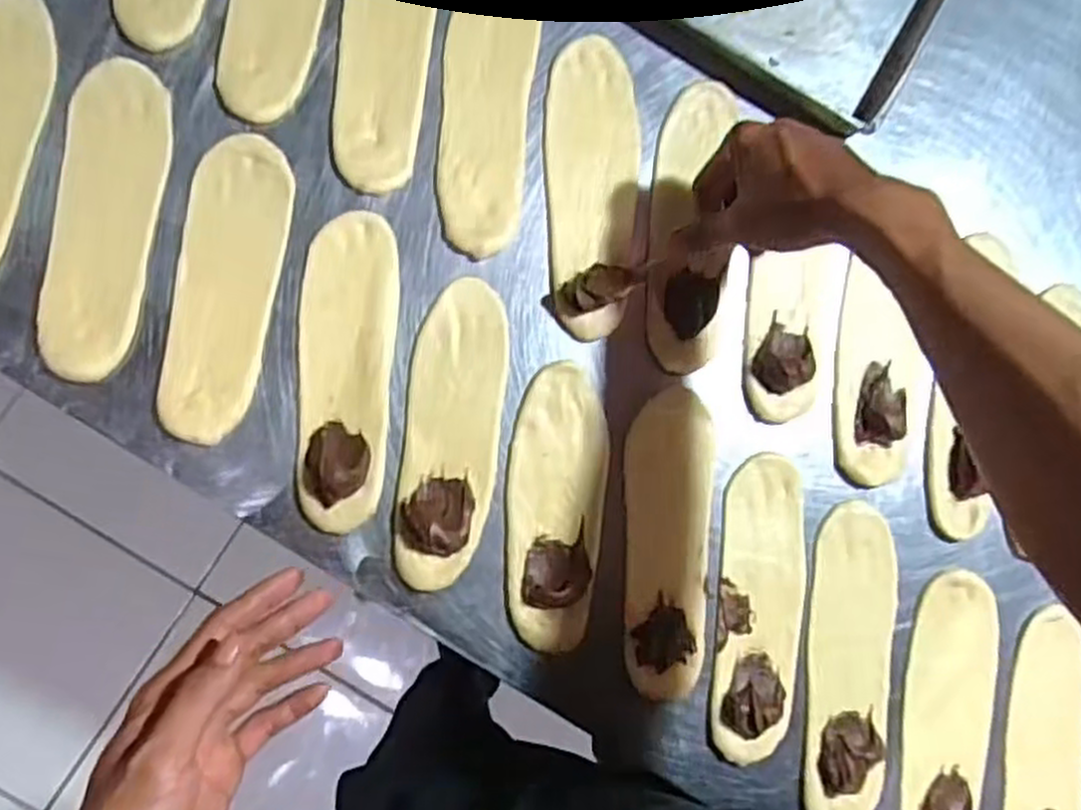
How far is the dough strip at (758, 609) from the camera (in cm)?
55.1
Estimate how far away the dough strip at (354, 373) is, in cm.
52.3
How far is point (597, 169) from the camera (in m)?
0.556
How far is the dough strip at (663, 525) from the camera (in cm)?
55.2
